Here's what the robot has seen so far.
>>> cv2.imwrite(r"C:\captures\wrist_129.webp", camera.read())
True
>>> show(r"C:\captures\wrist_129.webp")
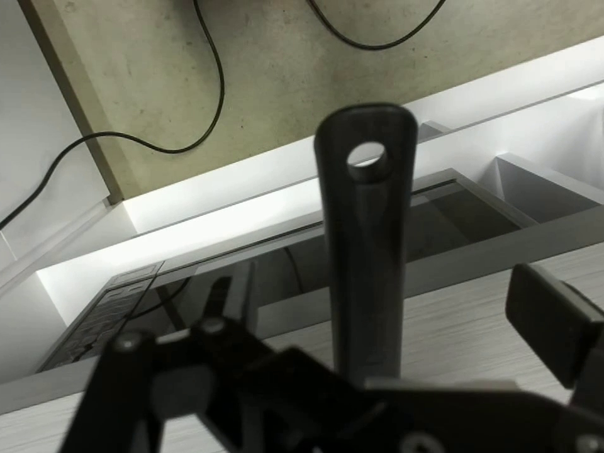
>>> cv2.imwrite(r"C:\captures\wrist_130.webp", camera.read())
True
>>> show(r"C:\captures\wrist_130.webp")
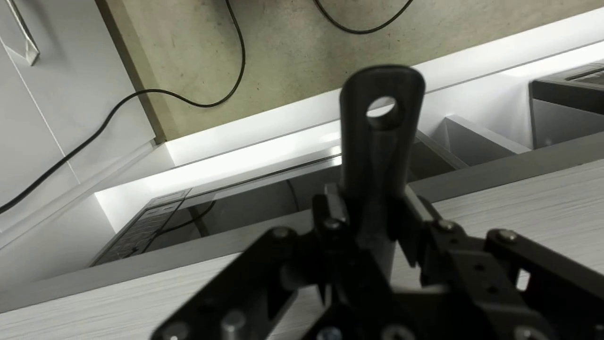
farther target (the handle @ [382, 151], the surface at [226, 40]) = surface at [226, 40]
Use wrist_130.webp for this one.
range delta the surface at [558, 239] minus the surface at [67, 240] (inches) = -16
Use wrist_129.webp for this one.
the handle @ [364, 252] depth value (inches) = 6
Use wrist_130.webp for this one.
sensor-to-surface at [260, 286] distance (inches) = 4
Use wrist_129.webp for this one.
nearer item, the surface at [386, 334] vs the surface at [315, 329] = surface at [386, 334]
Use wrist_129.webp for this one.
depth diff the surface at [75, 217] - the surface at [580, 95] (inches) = 13
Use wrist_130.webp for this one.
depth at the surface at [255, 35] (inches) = 44
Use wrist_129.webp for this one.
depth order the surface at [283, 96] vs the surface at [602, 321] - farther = surface at [283, 96]
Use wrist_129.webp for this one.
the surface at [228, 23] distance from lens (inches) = 43
